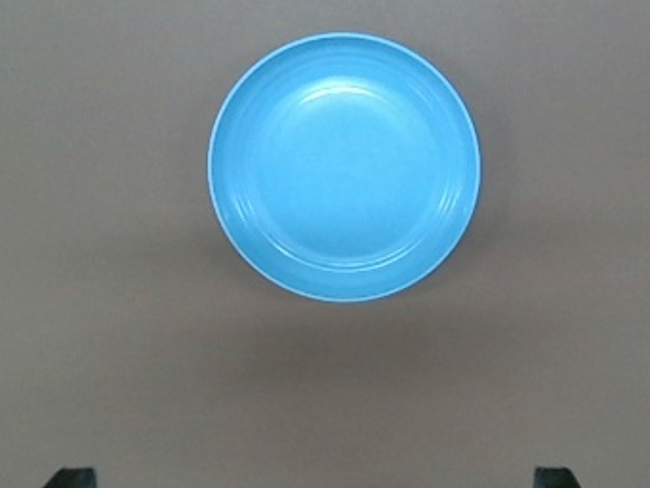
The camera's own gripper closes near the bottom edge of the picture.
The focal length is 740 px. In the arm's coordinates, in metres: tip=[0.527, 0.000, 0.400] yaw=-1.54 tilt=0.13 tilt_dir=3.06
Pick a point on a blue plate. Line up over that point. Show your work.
Blue plate: at (344, 166)
Going straight down, the gripper lands at: (357, 175)
Gap right in the image ≈ -0.010 m
Gap up in the image ≈ 0.006 m
Image right, in the arm's axes = (cos(yaw), sin(yaw)) = (cos(-1.54), sin(-1.54)) = (0.031, -1.000)
Image up, in the arm's axes = (-sin(yaw), cos(yaw)) = (1.000, 0.031)
Move = gap right × image right + gap up × image up = -0.010 × (0.031, -1.000) + 0.006 × (1.000, 0.031) = (0.006, 0.010) m
Goal = tip + move = (0.527, 0.000) + (0.006, 0.010) = (0.533, 0.010) m
Length of the move = √(0.006² + 0.010²) = 0.012 m
Lined up already (within 0.02 m)? 0.012 < 0.02, so yes
